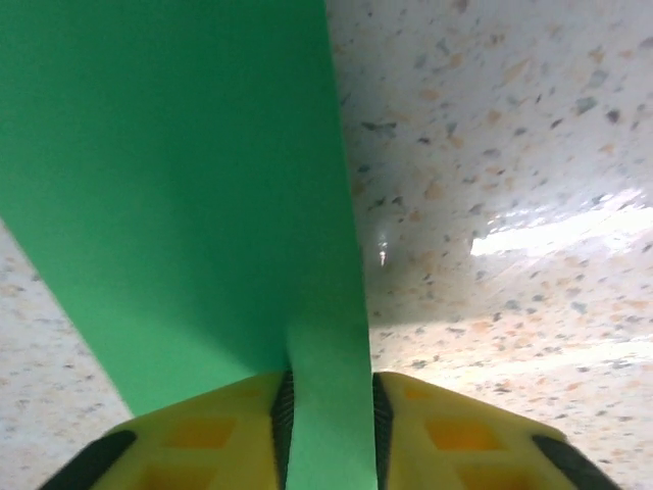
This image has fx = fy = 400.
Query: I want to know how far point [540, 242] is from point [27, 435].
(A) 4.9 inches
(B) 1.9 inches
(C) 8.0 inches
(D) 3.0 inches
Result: (C)
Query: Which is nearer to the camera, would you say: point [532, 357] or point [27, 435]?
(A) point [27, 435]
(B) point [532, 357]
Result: (B)
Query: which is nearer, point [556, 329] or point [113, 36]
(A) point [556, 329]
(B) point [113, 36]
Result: (B)
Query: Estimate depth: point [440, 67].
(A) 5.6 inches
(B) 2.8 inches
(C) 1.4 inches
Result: (B)
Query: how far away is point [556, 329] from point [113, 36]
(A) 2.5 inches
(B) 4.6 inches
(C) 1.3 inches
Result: (B)
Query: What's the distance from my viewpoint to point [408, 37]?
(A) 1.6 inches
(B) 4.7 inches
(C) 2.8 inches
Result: (C)
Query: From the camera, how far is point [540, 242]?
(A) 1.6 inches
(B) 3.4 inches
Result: (B)
